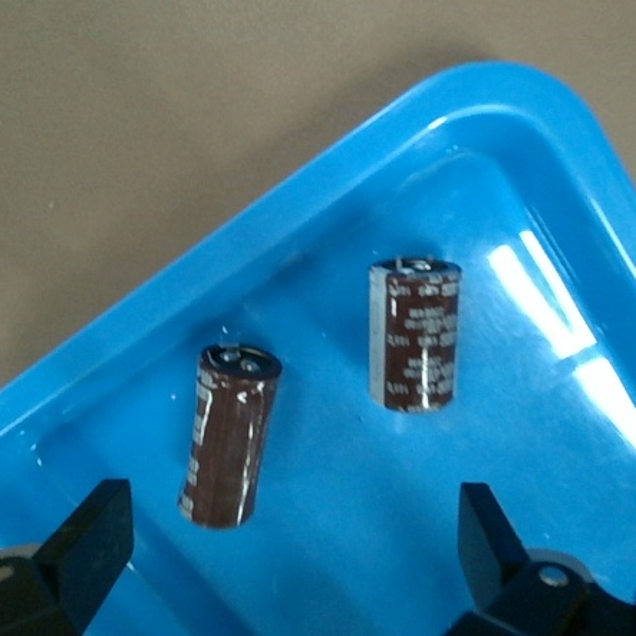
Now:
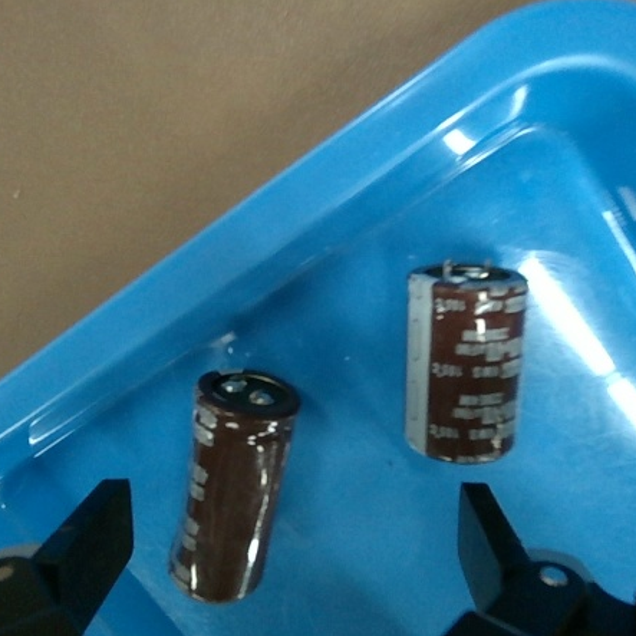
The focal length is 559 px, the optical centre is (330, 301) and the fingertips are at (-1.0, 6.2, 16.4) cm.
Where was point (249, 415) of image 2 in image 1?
[240, 378]
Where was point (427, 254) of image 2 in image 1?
[386, 250]
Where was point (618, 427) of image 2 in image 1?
[539, 386]
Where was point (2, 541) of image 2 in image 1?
[39, 491]
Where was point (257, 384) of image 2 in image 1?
[247, 355]
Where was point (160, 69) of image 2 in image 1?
[169, 103]
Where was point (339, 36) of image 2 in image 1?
[313, 79]
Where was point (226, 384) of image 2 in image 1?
[223, 354]
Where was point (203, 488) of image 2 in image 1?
[202, 435]
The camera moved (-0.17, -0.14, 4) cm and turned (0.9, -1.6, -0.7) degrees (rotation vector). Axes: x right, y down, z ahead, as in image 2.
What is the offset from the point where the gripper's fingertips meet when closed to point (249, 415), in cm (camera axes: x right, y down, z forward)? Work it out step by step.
Same point in image 1: (240, 378)
Lens distortion: small
Without the rotation = (240, 378) rotated by (-0.9, 1.6, 0.7) degrees = (255, 386)
Parallax in y = 386 − 415 = -29 px
Pixels from centre = 386 − 301 = 85 px
Depth = (focal length × move down − pixels from centre × move ahead) ÷ parallax = (559 × (-0.14) − 85 × 4) ÷ (-29) = (-78.26 − 340) ÷ (-29) = -418.26 ÷ (-29) = 14.4 cm
Right of the camera = (x − centre x) × depth ÷ focal length = (249 − 330) × 14.4 ÷ 559 = -2.1 cm
Down from the camera = (y − centre y) × depth ÷ focal length = (415 − 301) × 14.4 ÷ 559 = 2.9 cm
Offset = (right, down, depth) − fingertips = (-2.1, 2.9, 14.4) − (-1.0, 6.2, 16.4) = (-1.1, -3.3, -2.0) cm
Between the fingers? no
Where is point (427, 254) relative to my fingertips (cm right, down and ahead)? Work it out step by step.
Same point in image 1: (386, 250)
Lens distortion: small
Without the rotation = (386, 250) rotated by (-0.9, 1.6, 0.7) degrees = (402, 259)
Parallax in x = 402 − 427 = -25 px
Pixels from centre = 402 − 330 = 72 px
Depth = (focal length × move right − pixels from centre × move ahead) ÷ parallax = (559 × (-0.17) − 72 × 4) ÷ (-25) = (-95.03 − 288) ÷ (-25) = -383.03 ÷ (-25) = 15.3 cm
Right of the camera = (x − centre x) × depth ÷ focal length = (427 − 330) × 15.3 ÷ 559 = 2.7 cm
Down from the camera = (y − centre y) × depth ÷ focal length = (254 − 301) × 15.3 ÷ 559 = -1.3 cm
Offset = (right, down, depth) − fingertips = (2.7, -1.3, 15.3) − (-1.0, 6.2, 16.4) = (3.7, -7.5, -1.1) cm
Between the fingers? no
